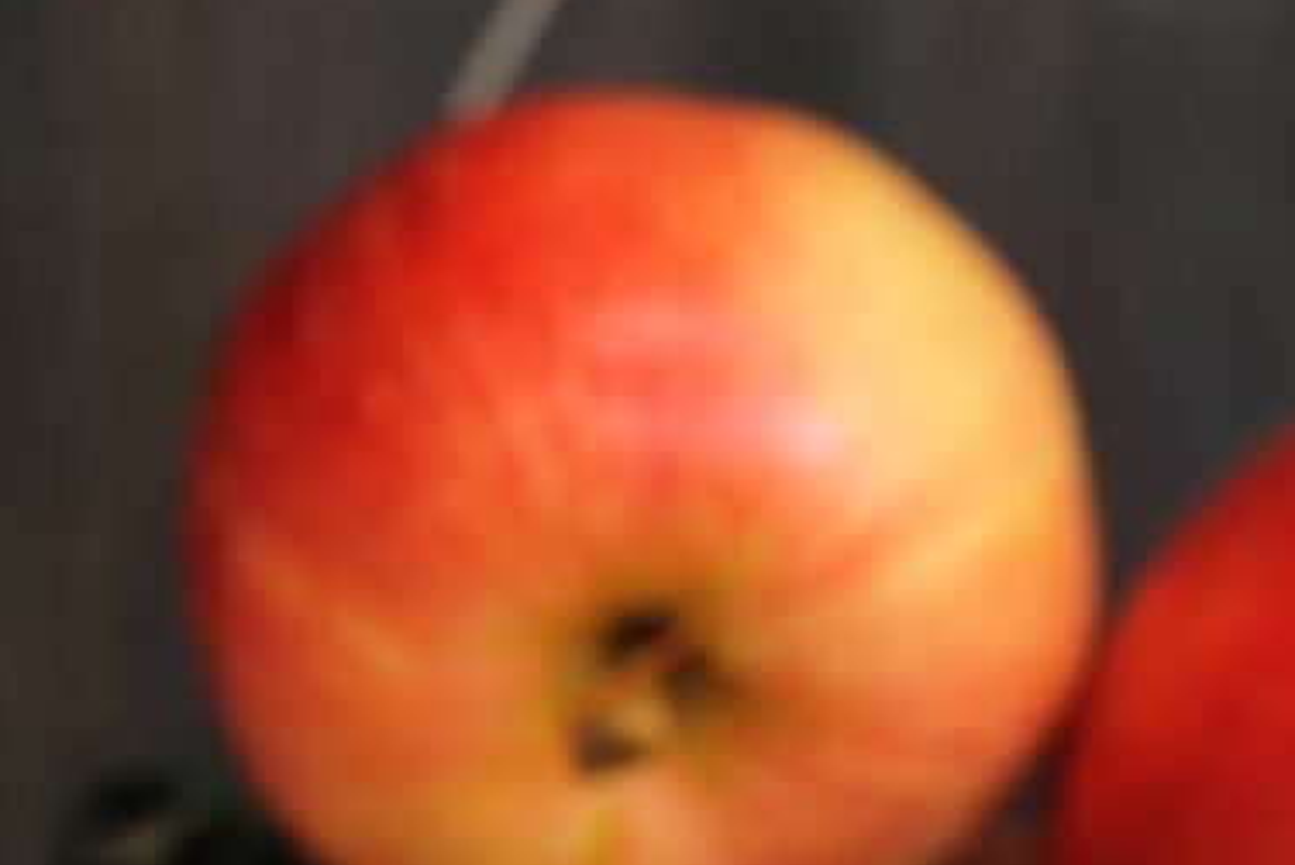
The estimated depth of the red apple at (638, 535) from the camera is 502 mm.
